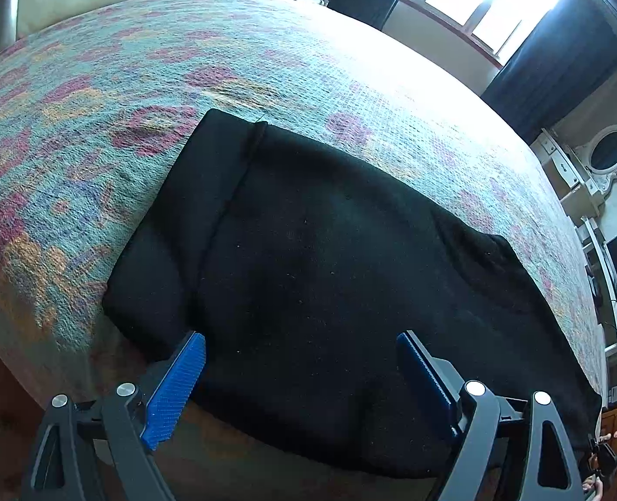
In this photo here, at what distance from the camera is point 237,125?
0.615ft

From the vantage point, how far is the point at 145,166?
18.5cm

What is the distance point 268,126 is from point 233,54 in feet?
0.951

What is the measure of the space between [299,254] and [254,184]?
0.058 metres

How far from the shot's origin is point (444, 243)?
8.99 inches

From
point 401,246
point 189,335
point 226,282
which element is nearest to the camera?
point 189,335

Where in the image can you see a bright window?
(473, 11)

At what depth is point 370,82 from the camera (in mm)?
448

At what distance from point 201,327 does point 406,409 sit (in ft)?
0.426

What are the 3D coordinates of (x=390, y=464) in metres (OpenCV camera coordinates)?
(0.052, 0.129, 0.118)

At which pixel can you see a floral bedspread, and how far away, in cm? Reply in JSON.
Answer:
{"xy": [125, 101], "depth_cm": 21.4}

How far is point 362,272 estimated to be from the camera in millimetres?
170

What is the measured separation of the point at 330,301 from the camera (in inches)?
5.97

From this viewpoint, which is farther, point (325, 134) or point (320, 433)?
point (325, 134)

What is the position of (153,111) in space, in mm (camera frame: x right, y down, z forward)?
(-161, -149, 218)

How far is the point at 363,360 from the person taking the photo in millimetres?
143

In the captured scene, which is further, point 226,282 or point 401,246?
point 401,246

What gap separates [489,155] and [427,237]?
51.2cm

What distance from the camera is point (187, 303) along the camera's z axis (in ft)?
0.423

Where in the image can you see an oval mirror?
(607, 149)
